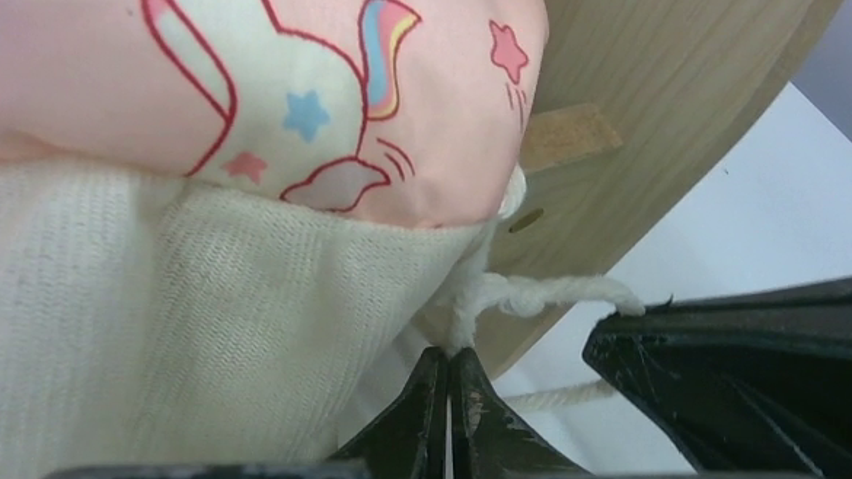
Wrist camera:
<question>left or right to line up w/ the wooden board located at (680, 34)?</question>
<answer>right</answer>
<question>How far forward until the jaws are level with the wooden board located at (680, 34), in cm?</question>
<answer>about 2.3 centimetres</answer>
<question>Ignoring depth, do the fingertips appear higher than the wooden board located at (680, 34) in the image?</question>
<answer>no</answer>
